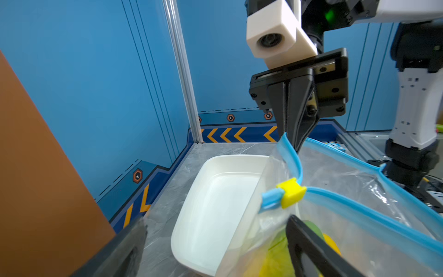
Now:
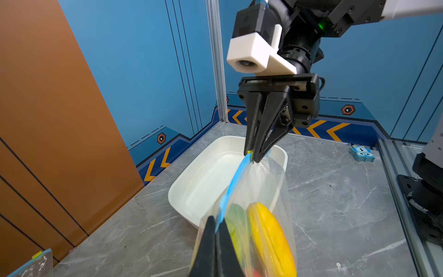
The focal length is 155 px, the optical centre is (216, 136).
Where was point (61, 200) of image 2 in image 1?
out of view
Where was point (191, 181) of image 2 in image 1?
[190, 219]
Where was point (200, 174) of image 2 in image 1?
[197, 207]
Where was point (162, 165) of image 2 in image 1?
[141, 210]
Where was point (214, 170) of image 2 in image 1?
[210, 199]
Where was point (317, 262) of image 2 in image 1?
hidden
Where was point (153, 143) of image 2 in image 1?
[129, 184]
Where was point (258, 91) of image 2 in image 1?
moved
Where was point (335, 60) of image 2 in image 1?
hidden
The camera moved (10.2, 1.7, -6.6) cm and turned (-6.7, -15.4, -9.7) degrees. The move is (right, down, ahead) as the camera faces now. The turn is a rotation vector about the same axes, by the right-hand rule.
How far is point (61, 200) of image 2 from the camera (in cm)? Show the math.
Same point in image 1: out of view, so can't triangulate
Estimated depth ≈ 40.2 cm
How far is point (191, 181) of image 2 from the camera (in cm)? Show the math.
Same point in image 1: (190, 219)
Lens distortion: small, but non-square pixels can throw off triangulation
Estimated depth ≈ 52.0 cm
